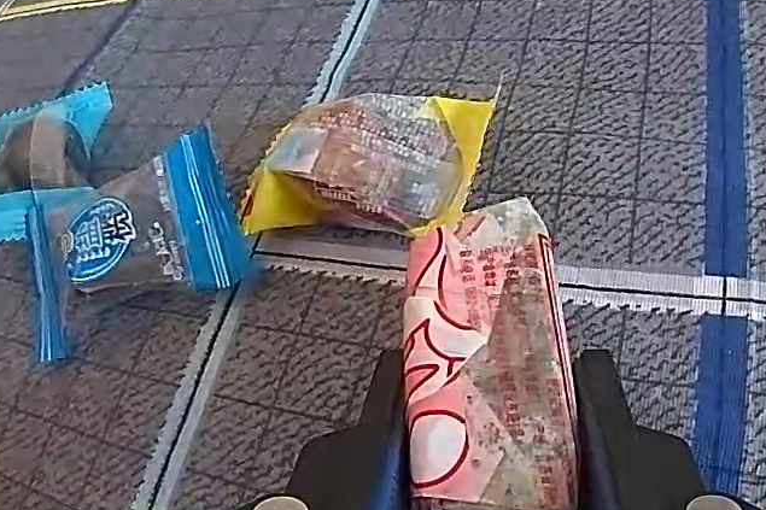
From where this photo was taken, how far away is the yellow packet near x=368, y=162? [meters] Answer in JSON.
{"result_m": 0.148}
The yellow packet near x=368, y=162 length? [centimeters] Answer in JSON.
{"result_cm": 4.6}
